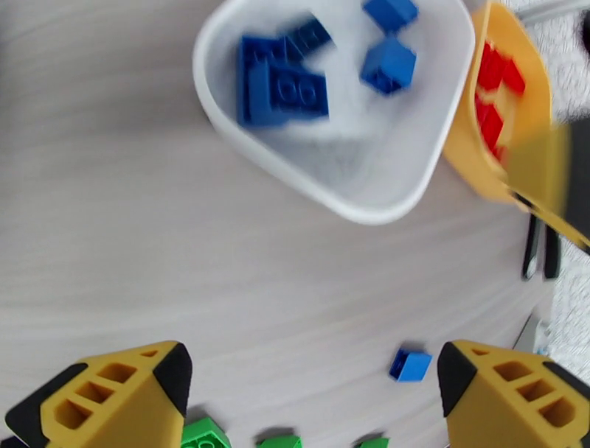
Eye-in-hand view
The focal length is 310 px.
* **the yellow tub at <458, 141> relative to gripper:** 5.1 inches to the right, 1.3 inches up and 7.2 inches forward
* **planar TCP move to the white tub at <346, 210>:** 0.8 inches to the right and 0.5 inches up
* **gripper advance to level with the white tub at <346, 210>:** 3.5 inches
